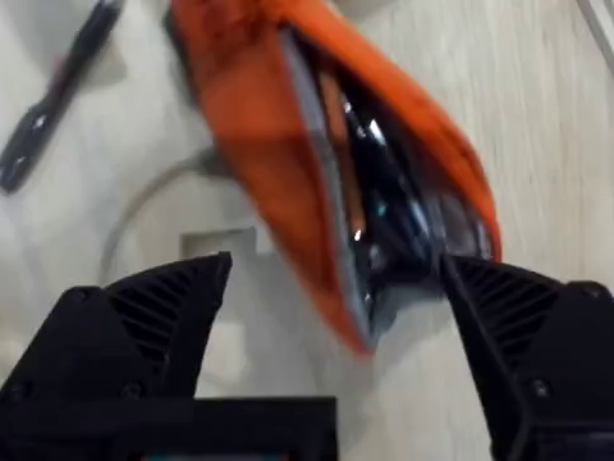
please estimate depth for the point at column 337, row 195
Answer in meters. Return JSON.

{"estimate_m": 0.218}

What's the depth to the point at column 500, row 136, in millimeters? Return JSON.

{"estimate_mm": 300}

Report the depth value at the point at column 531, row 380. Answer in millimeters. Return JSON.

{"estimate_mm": 107}

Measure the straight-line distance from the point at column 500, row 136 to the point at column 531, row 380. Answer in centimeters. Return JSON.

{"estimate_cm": 22.8}

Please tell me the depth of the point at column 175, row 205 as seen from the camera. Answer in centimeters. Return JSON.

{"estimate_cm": 30.1}

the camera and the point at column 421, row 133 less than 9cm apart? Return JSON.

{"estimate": false}

